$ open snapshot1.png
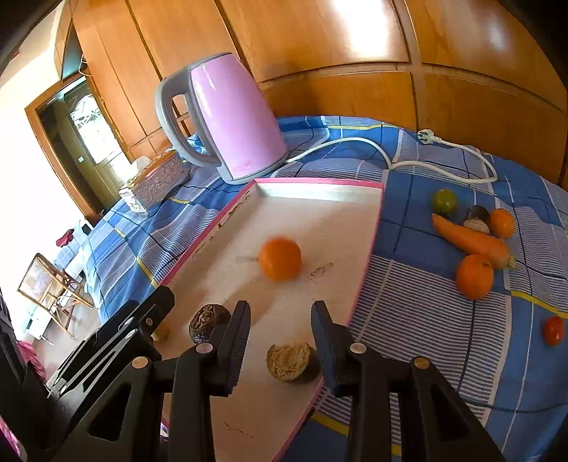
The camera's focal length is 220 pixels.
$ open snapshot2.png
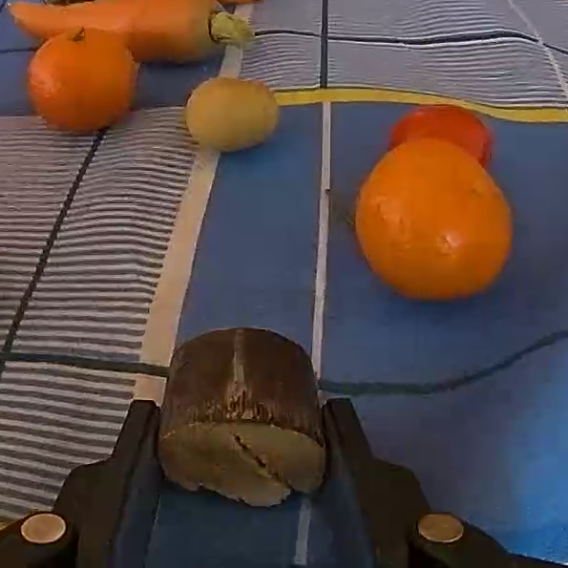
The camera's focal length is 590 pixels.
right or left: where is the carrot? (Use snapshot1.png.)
Right

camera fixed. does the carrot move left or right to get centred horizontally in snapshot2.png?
Right

